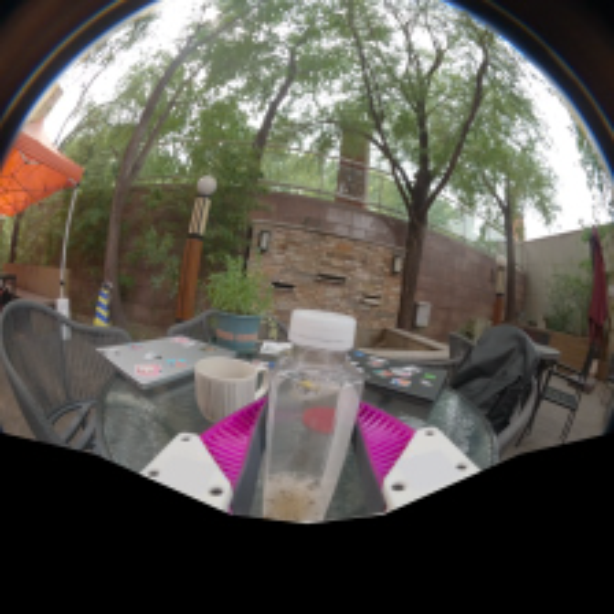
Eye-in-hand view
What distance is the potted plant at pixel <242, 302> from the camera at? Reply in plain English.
Maybe 0.664 metres.
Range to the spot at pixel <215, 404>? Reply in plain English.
I'd say 0.286 metres.
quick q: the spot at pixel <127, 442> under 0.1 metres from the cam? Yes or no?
No
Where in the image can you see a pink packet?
I don't see the pink packet anywhere in the frame.
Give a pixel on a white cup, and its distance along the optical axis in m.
<228, 385>, 0.283 metres
